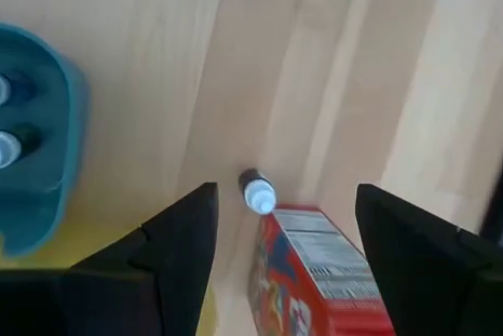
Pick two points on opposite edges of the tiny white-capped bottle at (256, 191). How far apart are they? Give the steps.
Physical size ≈ 1.8 cm
Opposite edges: (246, 202), (268, 180)
Size in pixels = √((268 - 246)² + (202 - 180)²) = 31 px
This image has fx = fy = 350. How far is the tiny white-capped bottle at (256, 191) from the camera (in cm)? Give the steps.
Depth = focal length × physical size / size in pixels = 350 × 1.8 / 31 = 20.3 cm
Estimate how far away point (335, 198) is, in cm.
25.0
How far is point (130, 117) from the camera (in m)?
0.214
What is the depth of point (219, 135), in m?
0.226
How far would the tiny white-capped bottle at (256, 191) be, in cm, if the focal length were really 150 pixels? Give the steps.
Depth = focal length × physical size / size in pixels = 150 × 1.8 / 31 = 8.7 cm
